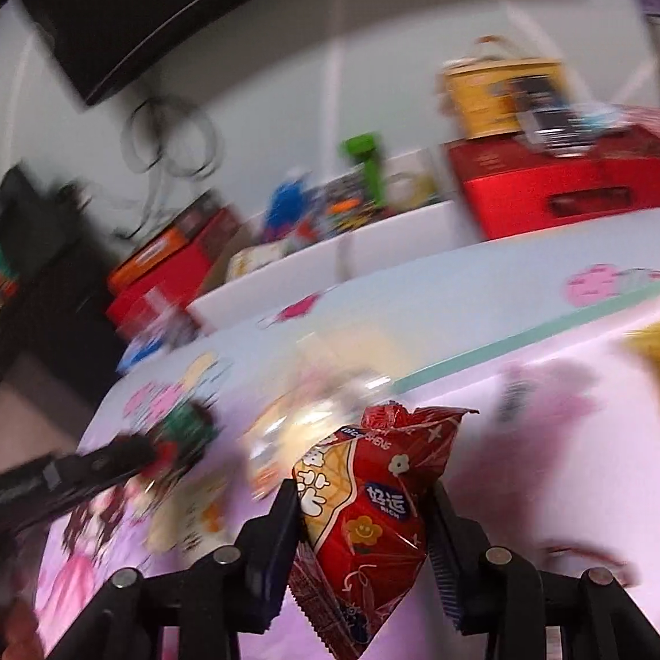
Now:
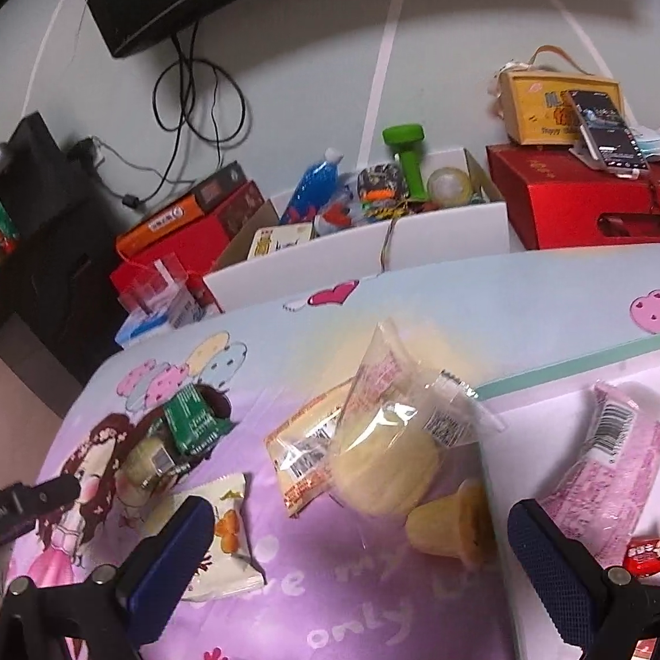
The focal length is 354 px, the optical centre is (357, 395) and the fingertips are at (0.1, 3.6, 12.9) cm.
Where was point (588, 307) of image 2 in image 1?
[525, 291]
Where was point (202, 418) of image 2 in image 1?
[193, 427]
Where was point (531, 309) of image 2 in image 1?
[470, 300]
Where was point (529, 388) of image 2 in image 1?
[451, 375]
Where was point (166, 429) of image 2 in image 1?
[166, 440]
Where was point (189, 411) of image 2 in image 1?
[183, 422]
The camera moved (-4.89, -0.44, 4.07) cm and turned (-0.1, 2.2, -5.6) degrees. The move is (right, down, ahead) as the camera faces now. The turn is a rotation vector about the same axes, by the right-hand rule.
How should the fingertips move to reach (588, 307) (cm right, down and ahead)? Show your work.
Same point in image 1: (525, 291)
Lens distortion: too large to triangulate
Depth ≈ 25.1 cm
Right of the camera ≈ 19.9 cm
Down from the camera ≈ -7.7 cm
Offset = (right, down, depth) − fingertips = (19.9, -7.7, 25.1) − (0.1, 3.6, 12.9) = (19.8, -11.3, 12.2) cm
Between the fingers? no
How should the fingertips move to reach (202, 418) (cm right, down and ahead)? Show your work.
Same point in image 1: (193, 427)
Lens distortion: too large to triangulate
Depth ≈ 27.9 cm
Right of the camera ≈ -13.2 cm
Down from the camera ≈ 1.9 cm
Offset = (right, down, depth) − fingertips = (-13.2, 1.9, 27.9) − (0.1, 3.6, 12.9) = (-13.3, -1.7, 15.0) cm
Between the fingers? no
